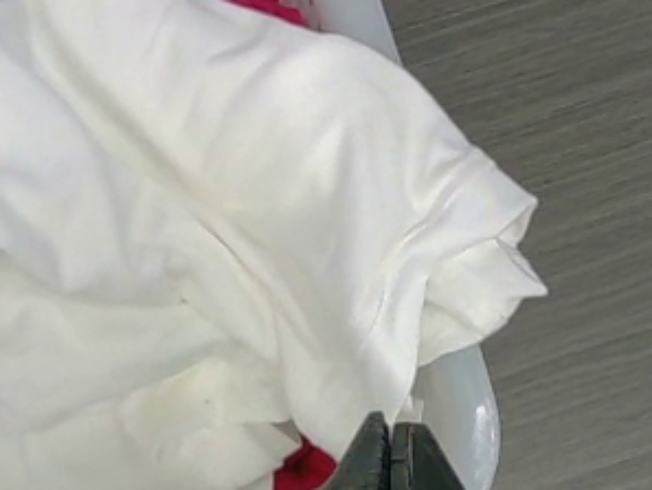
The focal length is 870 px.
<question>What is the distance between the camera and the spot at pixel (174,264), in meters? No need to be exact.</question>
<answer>Somewhere near 0.23 meters.</answer>
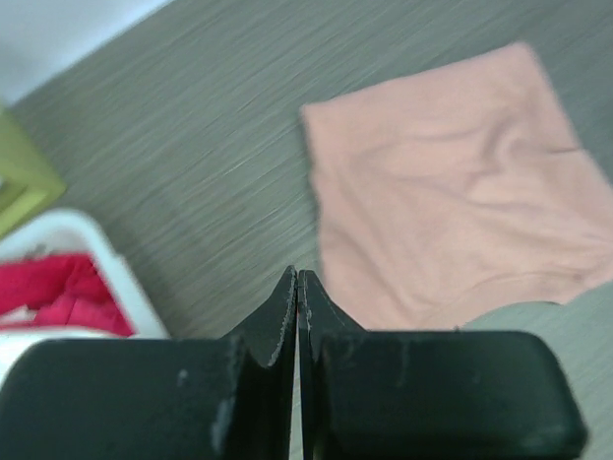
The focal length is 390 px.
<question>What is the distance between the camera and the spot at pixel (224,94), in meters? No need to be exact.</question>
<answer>Somewhere near 0.42 meters.</answer>
